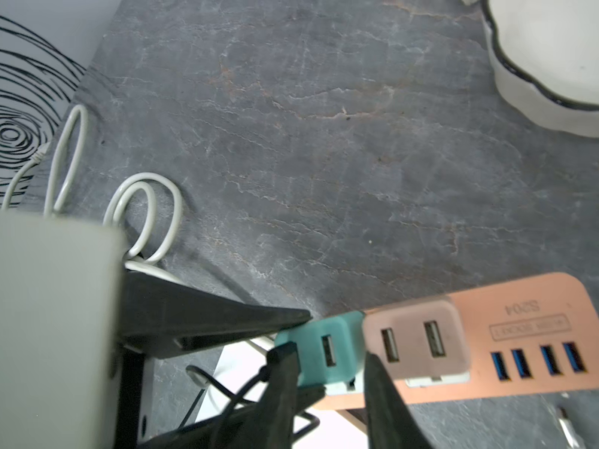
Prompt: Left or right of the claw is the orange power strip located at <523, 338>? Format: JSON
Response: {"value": "right"}

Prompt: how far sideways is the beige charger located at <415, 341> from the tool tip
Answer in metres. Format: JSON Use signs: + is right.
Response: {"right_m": 0.033}

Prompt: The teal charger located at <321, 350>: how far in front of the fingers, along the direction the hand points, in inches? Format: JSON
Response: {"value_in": 0.6}

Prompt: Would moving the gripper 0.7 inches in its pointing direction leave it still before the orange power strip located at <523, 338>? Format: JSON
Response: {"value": true}

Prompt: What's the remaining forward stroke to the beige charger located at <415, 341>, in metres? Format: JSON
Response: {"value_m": 0.008}

